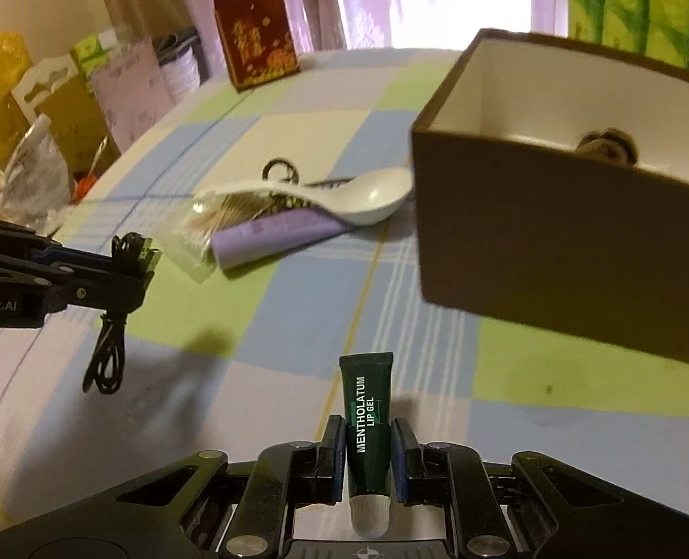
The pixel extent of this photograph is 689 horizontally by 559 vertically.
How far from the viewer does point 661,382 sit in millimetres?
181

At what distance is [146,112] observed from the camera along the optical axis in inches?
46.57

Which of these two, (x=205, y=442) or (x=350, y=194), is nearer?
(x=205, y=442)

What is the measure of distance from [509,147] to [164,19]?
191.3cm

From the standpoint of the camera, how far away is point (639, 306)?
0.18 metres

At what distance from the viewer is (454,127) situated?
24.6 centimetres

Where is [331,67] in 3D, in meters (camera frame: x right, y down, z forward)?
(-0.024, -0.343, 0.601)

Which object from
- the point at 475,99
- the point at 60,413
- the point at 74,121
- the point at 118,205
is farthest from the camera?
the point at 74,121

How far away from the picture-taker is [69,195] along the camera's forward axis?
3.218ft

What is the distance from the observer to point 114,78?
1004 millimetres

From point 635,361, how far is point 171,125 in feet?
2.06

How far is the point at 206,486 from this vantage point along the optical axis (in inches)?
2.77

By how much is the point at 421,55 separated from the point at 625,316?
1.852ft

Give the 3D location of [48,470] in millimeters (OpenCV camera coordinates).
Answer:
(-207, 121, 205)

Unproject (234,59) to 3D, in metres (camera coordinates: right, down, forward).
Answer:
(-0.165, -0.333, 0.539)

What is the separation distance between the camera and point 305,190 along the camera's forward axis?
0.32 meters

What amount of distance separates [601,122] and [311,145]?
11.57 inches

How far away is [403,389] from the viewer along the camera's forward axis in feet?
0.70

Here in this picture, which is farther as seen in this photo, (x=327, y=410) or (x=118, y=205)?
(x=118, y=205)

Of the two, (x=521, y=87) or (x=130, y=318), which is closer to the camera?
(x=130, y=318)

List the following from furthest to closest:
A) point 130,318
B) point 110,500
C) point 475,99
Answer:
point 475,99
point 130,318
point 110,500

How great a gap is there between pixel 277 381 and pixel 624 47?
62.0cm

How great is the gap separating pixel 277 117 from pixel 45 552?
0.51 metres
